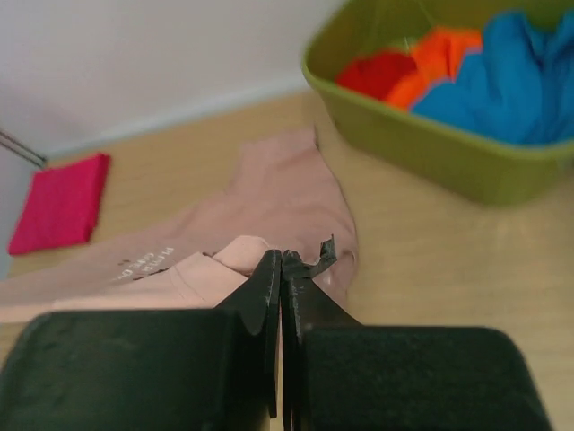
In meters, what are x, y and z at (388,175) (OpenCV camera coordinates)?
(0.162, -0.064, 0.568)

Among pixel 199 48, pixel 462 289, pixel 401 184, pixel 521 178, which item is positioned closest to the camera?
pixel 521 178

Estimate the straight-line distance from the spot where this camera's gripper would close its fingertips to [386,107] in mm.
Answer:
332

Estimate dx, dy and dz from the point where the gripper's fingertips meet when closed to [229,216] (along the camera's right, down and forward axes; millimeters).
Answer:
(-105, -15, 489)

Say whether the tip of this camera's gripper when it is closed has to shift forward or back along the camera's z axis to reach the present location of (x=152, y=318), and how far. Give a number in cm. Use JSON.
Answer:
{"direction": "back", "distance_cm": 11.5}

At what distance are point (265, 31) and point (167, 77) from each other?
0.774ft

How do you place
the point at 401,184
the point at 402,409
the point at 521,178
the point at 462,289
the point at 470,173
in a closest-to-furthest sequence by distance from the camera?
the point at 402,409 < the point at 521,178 < the point at 470,173 < the point at 462,289 < the point at 401,184

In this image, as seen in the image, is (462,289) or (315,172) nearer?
(462,289)

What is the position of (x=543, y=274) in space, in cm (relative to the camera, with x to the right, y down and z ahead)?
(32.2, 7.5, 43.8)

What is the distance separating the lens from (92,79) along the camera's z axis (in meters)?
0.731

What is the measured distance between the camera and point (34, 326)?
3.3 centimetres

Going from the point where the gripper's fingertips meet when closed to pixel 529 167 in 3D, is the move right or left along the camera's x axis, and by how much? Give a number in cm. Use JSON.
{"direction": "right", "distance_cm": 25.4}

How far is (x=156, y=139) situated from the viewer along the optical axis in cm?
79.9

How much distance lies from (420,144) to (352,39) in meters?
0.255

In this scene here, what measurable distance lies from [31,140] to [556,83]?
1.114 metres

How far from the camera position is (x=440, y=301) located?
46.5cm

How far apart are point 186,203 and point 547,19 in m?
0.635

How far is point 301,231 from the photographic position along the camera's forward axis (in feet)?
1.889

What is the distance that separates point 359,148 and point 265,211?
0.195m

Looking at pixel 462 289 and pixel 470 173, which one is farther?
pixel 462 289

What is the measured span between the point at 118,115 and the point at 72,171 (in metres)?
0.174

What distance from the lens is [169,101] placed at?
0.787 meters

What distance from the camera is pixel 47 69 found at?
70.7 cm

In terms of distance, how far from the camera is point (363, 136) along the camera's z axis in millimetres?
541

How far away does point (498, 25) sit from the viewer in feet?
1.664

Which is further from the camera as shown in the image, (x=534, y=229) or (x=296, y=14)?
(x=296, y=14)

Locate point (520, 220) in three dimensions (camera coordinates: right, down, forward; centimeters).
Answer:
(31.6, 0.7, 47.3)
